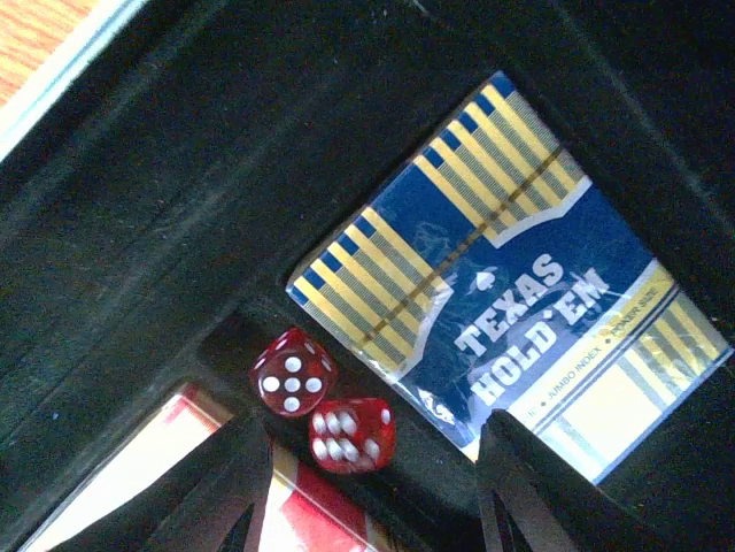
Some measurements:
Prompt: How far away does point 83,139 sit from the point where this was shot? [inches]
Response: 3.7

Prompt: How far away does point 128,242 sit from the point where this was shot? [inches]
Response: 4.3

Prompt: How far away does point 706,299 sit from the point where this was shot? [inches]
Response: 4.2

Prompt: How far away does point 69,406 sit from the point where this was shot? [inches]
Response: 4.5

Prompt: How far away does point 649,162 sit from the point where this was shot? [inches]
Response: 3.6

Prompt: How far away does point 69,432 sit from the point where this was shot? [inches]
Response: 4.5

